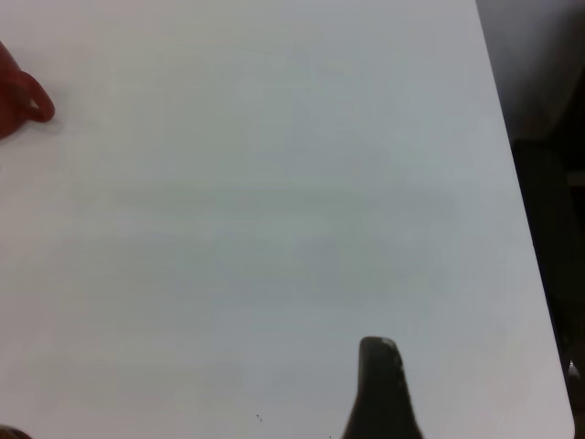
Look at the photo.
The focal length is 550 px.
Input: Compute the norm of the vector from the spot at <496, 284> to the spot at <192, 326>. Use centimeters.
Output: 27
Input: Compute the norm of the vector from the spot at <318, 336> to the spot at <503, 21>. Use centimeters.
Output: 83
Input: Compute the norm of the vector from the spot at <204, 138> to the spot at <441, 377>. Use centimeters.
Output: 32
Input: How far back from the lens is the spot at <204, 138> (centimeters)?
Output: 57
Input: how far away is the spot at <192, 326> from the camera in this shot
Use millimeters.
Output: 478
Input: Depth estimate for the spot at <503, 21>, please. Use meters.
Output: 1.04
